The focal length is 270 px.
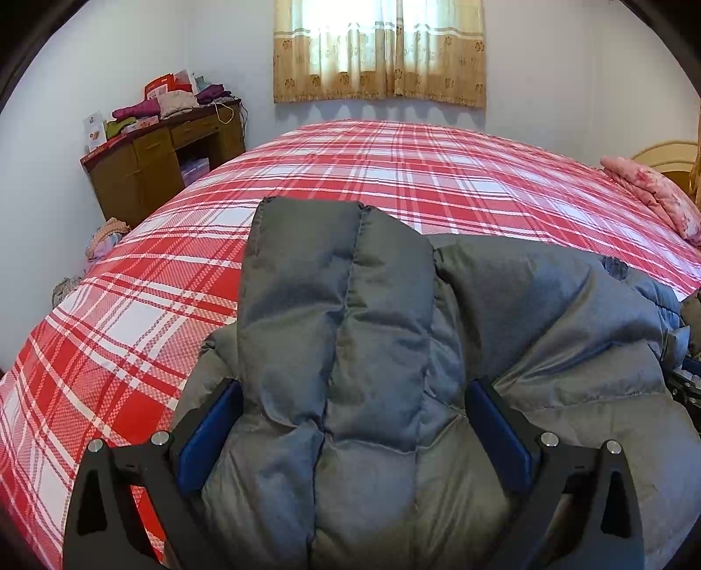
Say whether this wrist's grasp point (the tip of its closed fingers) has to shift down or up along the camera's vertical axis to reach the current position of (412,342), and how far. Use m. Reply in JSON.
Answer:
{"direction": "up", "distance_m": 0.020}

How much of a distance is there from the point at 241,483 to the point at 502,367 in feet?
0.375

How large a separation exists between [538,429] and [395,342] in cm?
6.0

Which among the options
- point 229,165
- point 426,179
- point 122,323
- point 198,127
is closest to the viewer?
point 122,323

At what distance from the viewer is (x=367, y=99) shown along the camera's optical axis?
151.6 centimetres

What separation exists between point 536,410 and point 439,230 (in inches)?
7.90

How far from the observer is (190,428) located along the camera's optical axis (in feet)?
0.221

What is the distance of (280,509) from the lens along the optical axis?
2.42 inches

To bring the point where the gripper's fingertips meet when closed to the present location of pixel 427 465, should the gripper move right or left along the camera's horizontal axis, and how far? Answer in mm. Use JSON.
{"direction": "right", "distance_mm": 27}

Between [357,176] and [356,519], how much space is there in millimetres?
401

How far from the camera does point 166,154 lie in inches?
42.21

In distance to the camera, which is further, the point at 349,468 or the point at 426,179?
the point at 426,179

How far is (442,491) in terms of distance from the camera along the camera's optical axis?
73mm

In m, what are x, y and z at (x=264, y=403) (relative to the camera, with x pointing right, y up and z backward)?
(-0.030, -0.034, -0.086)

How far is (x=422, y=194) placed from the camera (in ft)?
1.049

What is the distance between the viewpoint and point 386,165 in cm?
41.7

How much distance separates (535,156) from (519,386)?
2.952 feet

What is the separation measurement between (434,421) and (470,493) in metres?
0.033

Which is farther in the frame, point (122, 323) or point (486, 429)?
point (122, 323)

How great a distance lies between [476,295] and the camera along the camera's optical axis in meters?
0.107

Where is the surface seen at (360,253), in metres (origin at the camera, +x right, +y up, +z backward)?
(0.003, 0.020, -0.108)

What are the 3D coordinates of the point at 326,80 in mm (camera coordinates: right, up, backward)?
(-183, 1544, -1396)

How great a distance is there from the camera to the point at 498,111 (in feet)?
4.392

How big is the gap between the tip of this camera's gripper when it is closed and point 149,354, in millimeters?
142

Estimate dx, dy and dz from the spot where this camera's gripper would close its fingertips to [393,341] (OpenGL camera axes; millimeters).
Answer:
(15, 21, 34)

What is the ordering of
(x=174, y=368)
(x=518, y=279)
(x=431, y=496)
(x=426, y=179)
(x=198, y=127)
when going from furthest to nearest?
1. (x=198, y=127)
2. (x=426, y=179)
3. (x=174, y=368)
4. (x=518, y=279)
5. (x=431, y=496)
